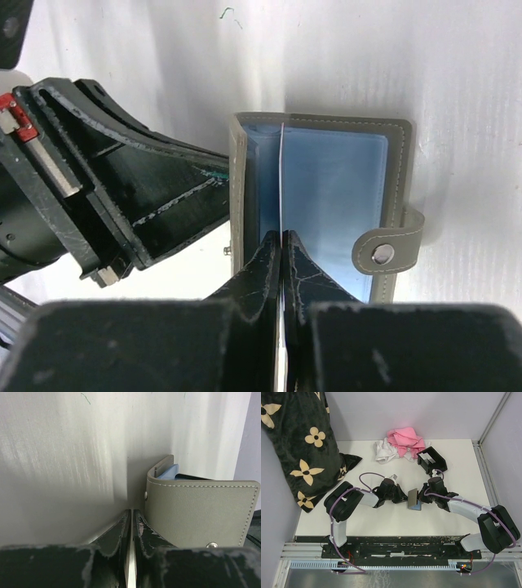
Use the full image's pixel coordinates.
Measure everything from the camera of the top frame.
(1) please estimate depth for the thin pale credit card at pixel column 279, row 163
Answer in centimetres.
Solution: About 14.6 cm
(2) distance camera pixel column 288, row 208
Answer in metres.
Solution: About 0.149 m
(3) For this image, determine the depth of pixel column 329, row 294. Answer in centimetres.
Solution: About 8.0 cm
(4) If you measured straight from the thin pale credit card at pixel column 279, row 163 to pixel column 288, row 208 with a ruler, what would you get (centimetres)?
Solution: About 1.9 cm
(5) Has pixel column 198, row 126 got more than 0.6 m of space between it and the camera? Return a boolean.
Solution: False
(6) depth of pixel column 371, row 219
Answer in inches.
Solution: About 5.9 in
